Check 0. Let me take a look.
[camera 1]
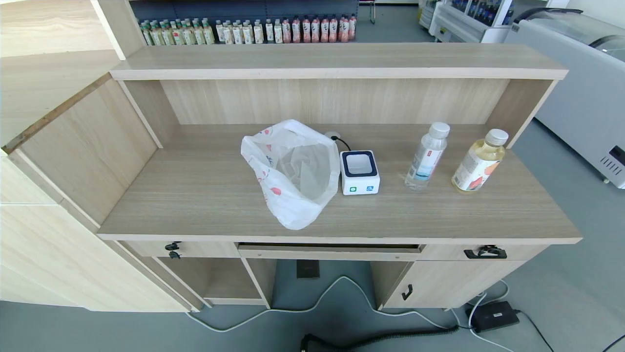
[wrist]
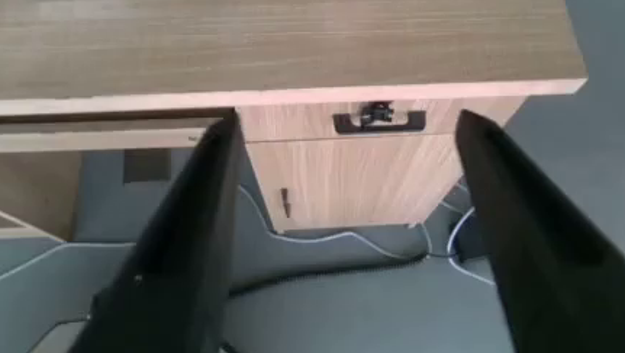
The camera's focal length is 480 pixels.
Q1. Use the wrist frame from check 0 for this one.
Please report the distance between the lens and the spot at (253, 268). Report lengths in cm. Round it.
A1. approximately 115 cm

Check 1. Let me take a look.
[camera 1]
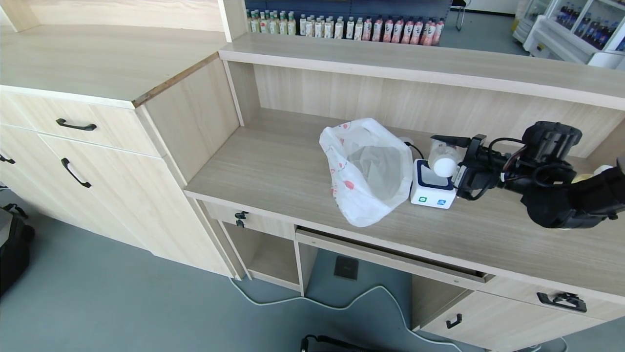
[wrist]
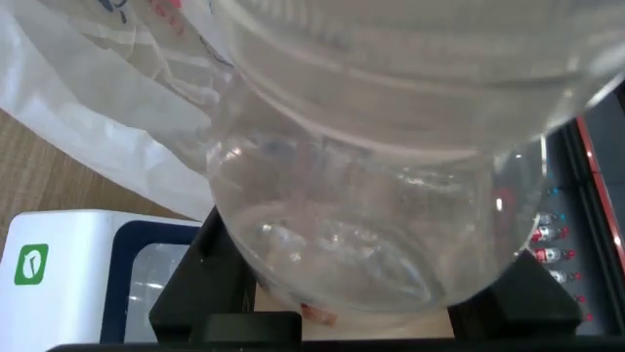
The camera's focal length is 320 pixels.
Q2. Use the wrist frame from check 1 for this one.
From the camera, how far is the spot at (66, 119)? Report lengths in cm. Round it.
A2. approximately 14 cm

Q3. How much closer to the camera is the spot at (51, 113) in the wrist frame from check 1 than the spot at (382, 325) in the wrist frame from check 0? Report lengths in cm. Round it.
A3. 98 cm

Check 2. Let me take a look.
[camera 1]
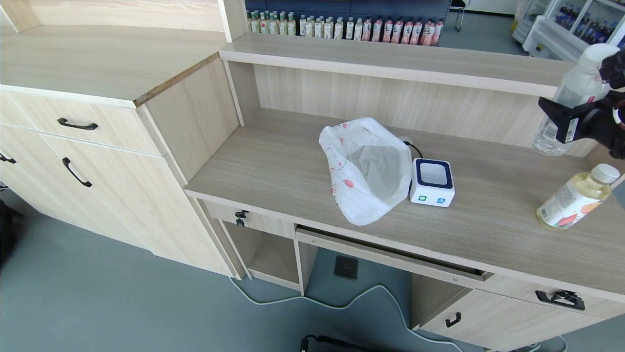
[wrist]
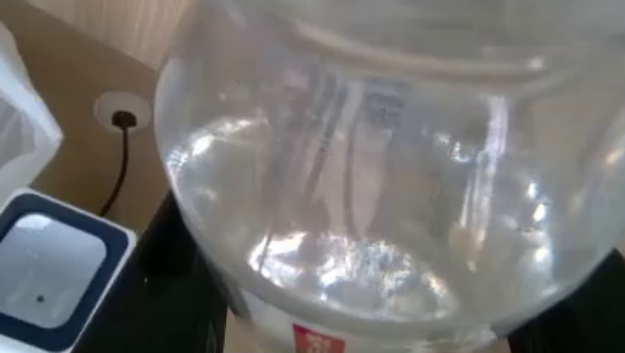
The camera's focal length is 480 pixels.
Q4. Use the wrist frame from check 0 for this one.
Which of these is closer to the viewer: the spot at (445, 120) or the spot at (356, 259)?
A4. the spot at (445, 120)

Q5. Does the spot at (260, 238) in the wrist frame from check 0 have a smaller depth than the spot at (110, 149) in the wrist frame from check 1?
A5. no

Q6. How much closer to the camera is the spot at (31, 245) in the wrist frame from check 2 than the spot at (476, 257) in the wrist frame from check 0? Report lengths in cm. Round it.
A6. 85 cm

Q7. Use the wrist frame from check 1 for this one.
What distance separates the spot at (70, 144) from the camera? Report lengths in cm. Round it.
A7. approximately 14 cm

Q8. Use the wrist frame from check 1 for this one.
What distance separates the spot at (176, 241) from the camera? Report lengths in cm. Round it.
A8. approximately 18 cm

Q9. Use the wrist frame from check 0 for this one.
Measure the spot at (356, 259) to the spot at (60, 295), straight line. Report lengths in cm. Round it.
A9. approximately 71 cm

